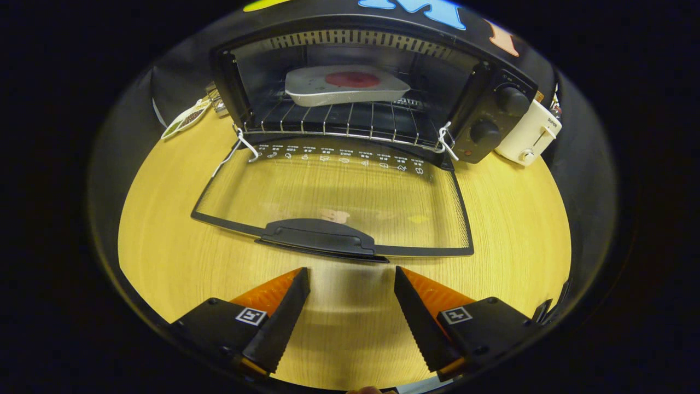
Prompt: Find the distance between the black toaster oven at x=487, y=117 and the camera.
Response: 0.133 m

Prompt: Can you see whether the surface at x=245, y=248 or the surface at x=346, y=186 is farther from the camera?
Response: the surface at x=346, y=186

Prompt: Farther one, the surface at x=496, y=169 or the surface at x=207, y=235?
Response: the surface at x=496, y=169

